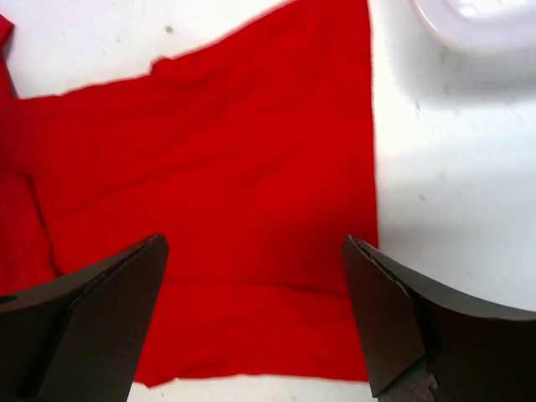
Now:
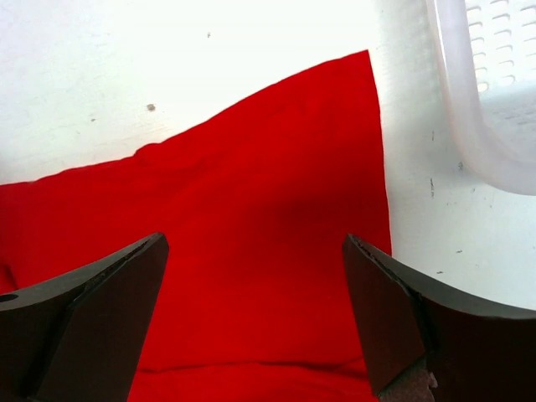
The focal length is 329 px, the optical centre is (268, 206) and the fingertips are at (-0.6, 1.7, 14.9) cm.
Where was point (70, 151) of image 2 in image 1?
[95, 67]
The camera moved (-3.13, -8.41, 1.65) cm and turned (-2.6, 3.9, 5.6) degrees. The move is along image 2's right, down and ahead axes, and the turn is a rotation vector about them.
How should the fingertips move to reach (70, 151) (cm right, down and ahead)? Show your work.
In image 1: (95, 67)
Lens distortion: small
Corrected for the turn = (95, 67) rotated by (2.6, -3.9, -5.6) degrees = (47, 63)
Disparity in y = 63 - 151 = -88 px
Pixels from centre = 63 - 206 = -143 px
Depth = (focal length × move down - pixels from centre × move ahead) / disparity = (329 × (-8.41) - (-143) × 1.65) / (-88) = (-2766.89 - (-235.95)) / (-88) = -2530.94 / (-88) = 28.8 cm
Right of the camera ≈ -17.5 cm
Down from the camera ≈ -4.9 cm
Offset = (right, down, depth) - fingertips = (-17.5, -4.9, 28.8) - (-0.6, 1.7, 14.9) = (-16.9, -6.6, 13.9) cm
If I closed now, would that point be between the fingertips? no
